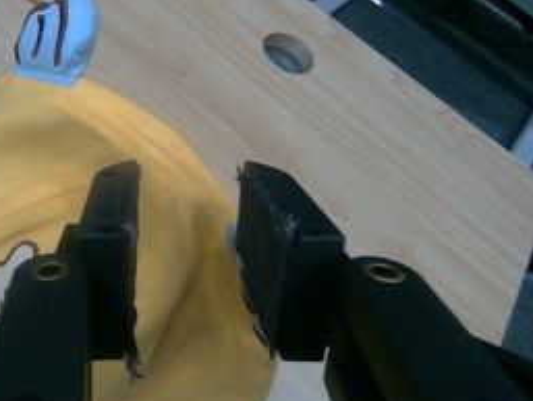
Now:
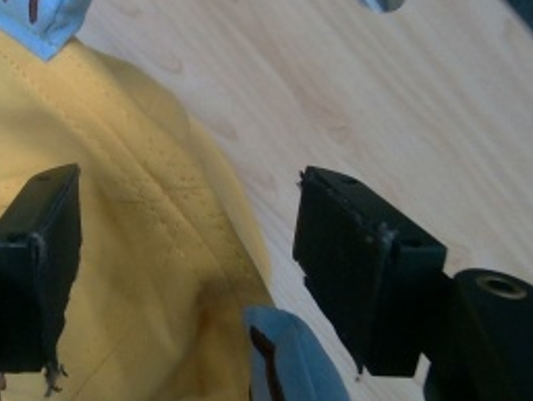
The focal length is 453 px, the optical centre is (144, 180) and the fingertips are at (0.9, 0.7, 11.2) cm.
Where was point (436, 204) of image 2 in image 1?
[374, 212]
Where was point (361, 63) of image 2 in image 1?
[291, 112]
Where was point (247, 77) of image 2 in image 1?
[203, 130]
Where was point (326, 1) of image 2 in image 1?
[254, 70]
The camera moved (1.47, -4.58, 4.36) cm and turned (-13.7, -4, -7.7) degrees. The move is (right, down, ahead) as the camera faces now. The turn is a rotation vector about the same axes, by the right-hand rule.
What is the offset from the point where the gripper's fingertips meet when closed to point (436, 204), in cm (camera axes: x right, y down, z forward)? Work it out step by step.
Same point in image 1: (374, 212)
Lens distortion: small
Without the rotation = (374, 212) rotated by (13.7, 4, 7.7) degrees = (417, 137)
Shift in y = 137 - 204 = -67 px
Pixels from centre = 137 - 180 = -43 px
Depth = (focal length * move down - pixels from centre * move ahead) / shift = (453 * (-4.58) - (-43) * 4.36) / (-67) = (-2074.74 - (-187.48)) / (-67) = -1887.26 / (-67) = 28.2 cm
Right of the camera: about 18.4 cm
Down from the camera: about 1.5 cm
Offset = (right, down, depth) - fingertips = (18.4, 1.5, 28.2) - (0.9, 0.7, 11.2) = (17.5, 0.8, 17.0) cm
Would the fingertips close on that exact spot? no
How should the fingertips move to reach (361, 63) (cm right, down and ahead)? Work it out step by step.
Same point in image 1: (291, 112)
Lens distortion: small
Without the rotation = (291, 112) rotated by (13.7, 4, 7.7) degrees = (354, 17)
Shift in y = 17 - 63 = -46 px
Pixels from centre = 17 - 180 = -163 px
Depth = (focal length * move down - pixels from centre * move ahead) / shift = (453 * (-4.58) - (-163) * 4.36) / (-46) = (-2074.74 - (-710.68)) / (-46) = -1364.06 / (-46) = 29.7 cm
Right of the camera = (x - centre x) * depth / focal length = (361 - 144) * 29.7 / 453 = 14.2 cm
Down from the camera = (y - centre y) * depth / focal length = (63 - 180) * 29.7 / 453 = -7.7 cm
Offset = (right, down, depth) - fingertips = (14.2, -7.7, 29.7) - (0.9, 0.7, 11.2) = (13.3, -8.4, 18.5) cm
Would the fingertips close on that exact spot? no
